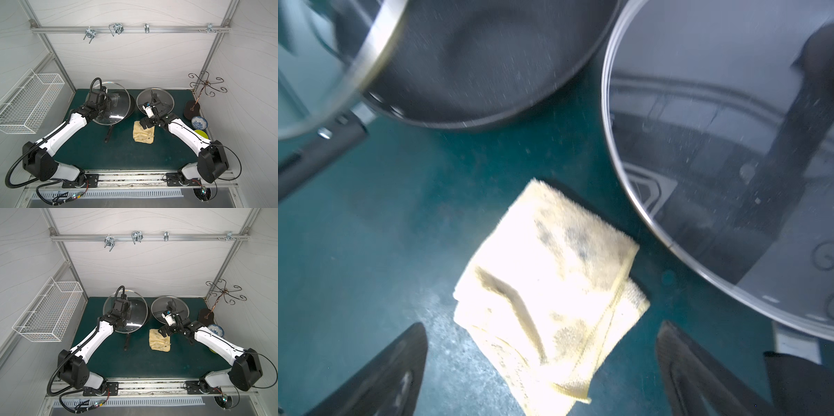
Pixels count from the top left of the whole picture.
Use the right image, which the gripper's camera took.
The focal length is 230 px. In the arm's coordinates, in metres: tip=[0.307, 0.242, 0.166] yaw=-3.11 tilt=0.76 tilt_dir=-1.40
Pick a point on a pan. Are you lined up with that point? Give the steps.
Pan: at (487, 65)
Spot straight below the gripper: (555, 304)
Gap right in the picture ~ -0.084 m
Gap up in the picture ~ 0.268 m
Picture right, in the arm's axes = (cos(yaw), sin(yaw)) = (cos(-3.11), sin(-3.11)) = (-1.000, -0.032)
Picture up, in the arm's axes = (-sin(yaw), cos(yaw)) = (0.032, -1.000)
Move = gap right * picture right + gap up * picture up = -0.084 * (-1.000, -0.032) + 0.268 * (0.032, -1.000) = (0.093, -0.265) m
New position = tip + move = (0.307, 0.242) + (0.093, -0.265) = (0.400, -0.023) m
Distance to move = sqrt(0.093**2 + (-0.265)**2) = 0.281 m
Lined up (within 0.02 m)? 0.281 >= 0.02, so no
